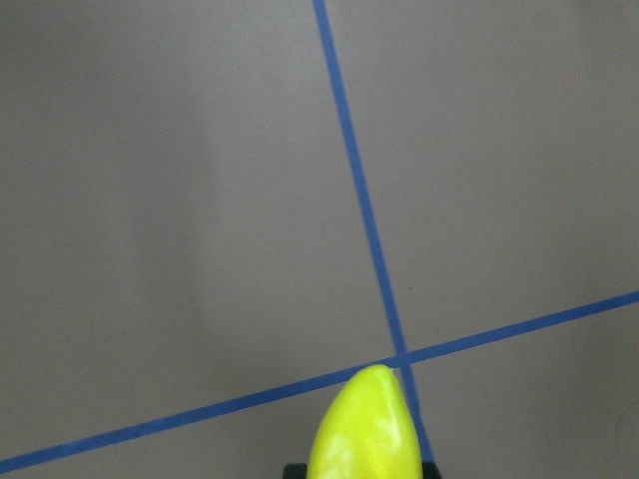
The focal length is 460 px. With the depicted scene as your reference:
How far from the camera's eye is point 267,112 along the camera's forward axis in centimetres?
37.8

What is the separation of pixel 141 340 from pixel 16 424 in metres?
0.109

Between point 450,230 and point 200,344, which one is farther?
point 450,230

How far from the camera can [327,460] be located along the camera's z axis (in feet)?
0.423

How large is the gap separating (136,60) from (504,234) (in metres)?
0.339

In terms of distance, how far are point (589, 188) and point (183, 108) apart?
1.184 feet

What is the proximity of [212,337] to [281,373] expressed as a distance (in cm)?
6.3

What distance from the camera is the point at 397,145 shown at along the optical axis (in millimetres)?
392

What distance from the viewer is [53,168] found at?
1.163 ft

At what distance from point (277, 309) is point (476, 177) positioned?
0.206m

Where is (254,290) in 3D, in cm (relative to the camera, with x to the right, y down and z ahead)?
(-5.3, 4.3, 37.2)

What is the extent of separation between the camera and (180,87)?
0.369 meters

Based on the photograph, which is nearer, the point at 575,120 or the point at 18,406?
the point at 18,406

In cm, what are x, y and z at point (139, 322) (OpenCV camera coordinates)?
(-14.1, 6.6, 35.9)

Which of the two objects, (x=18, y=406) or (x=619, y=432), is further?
(x=619, y=432)

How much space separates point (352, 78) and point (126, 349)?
0.939ft

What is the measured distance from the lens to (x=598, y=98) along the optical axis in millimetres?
419

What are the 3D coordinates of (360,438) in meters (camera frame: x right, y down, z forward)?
(0.012, 0.057, 0.130)

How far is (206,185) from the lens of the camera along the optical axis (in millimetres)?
370

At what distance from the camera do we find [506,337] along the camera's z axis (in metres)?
0.400

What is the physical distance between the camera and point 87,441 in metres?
0.351
